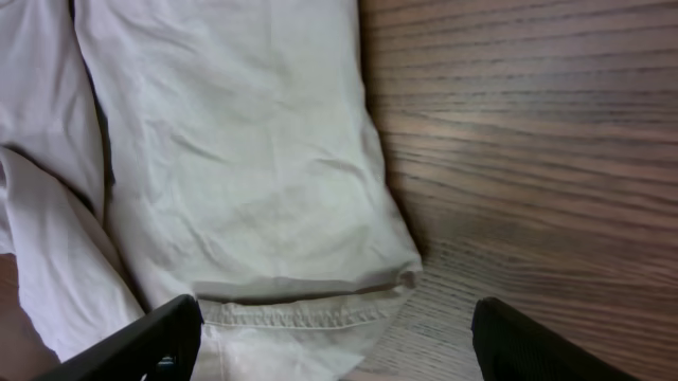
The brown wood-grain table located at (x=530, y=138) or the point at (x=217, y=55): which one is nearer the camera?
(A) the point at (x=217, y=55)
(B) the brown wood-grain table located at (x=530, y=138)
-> B
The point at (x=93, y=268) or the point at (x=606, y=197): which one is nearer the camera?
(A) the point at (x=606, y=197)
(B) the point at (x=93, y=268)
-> A
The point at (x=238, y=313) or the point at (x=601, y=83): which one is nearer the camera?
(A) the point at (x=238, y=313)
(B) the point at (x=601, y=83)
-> B
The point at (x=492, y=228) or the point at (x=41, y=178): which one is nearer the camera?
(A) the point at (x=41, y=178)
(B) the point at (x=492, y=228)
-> B
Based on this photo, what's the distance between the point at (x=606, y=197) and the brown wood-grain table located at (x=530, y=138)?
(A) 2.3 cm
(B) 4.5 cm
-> B
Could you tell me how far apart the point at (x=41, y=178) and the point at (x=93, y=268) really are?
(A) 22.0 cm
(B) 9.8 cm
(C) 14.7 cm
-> B
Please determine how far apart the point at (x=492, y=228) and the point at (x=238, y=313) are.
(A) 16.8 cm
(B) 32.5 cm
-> A
